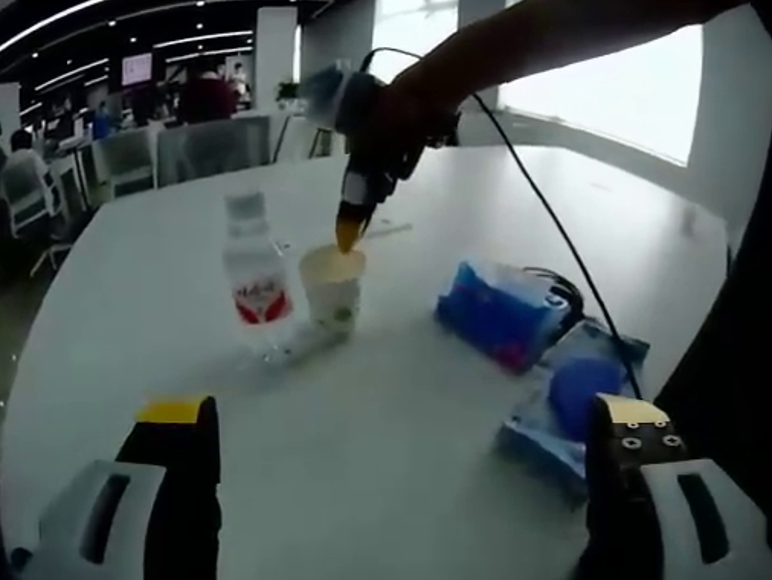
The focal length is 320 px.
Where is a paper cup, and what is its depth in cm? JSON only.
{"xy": [333, 272], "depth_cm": 32.0}
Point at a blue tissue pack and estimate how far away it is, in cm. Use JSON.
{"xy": [499, 307], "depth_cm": 34.8}
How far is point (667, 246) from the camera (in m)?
0.638
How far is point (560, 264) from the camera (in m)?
0.522
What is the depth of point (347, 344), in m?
0.341
